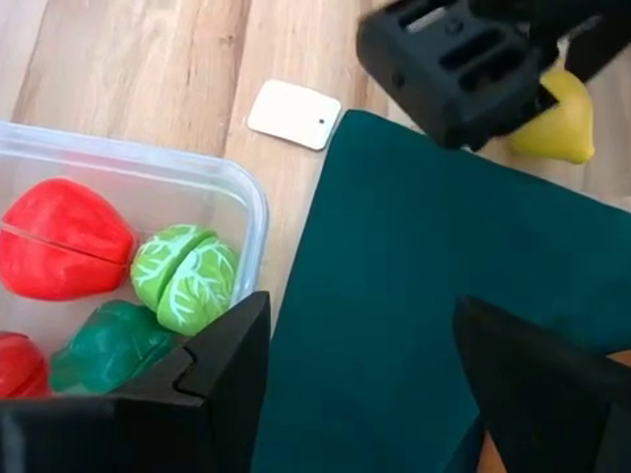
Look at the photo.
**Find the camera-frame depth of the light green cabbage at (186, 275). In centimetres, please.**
19.1cm, roughly.

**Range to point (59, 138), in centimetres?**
Its depth is about 18.6cm.

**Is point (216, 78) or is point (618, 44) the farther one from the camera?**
Looks like point (216, 78).

